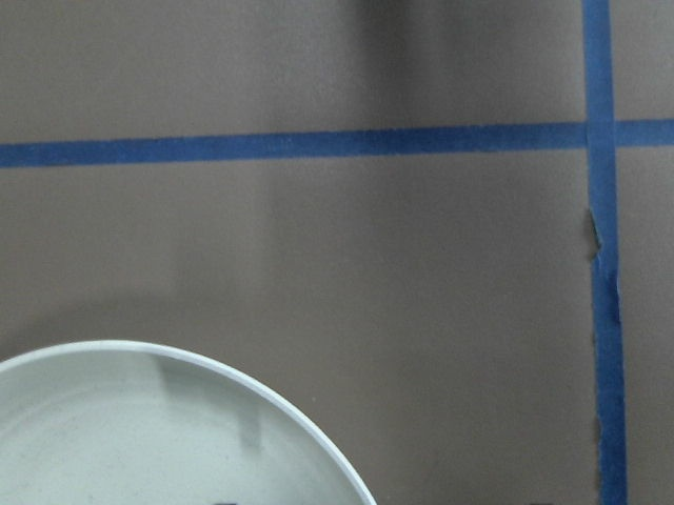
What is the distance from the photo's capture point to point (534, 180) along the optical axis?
18.3cm

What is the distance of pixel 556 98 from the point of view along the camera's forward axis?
0.599 ft

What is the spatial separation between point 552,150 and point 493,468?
0.121 meters

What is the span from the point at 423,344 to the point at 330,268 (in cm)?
4.6

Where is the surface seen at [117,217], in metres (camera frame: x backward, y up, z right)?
(-0.192, 0.013, -0.087)

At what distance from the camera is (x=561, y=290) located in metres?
0.181

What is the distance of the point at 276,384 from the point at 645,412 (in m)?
0.137

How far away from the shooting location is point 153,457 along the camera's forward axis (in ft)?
0.603

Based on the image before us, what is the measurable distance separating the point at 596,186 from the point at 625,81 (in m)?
0.041

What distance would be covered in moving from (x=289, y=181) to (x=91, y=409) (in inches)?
4.46

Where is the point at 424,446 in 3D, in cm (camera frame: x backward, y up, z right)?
(-18.3, -7.4, 3.3)

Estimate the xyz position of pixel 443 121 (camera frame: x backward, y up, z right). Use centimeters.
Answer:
(-18.5, 4.9, 4.0)

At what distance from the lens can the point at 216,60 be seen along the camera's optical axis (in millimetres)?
191

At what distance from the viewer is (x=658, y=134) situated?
0.591 ft

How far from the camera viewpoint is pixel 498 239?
18.3 cm

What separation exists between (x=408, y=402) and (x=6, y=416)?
0.147 metres

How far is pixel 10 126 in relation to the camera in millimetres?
196

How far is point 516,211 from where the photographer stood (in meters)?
0.183
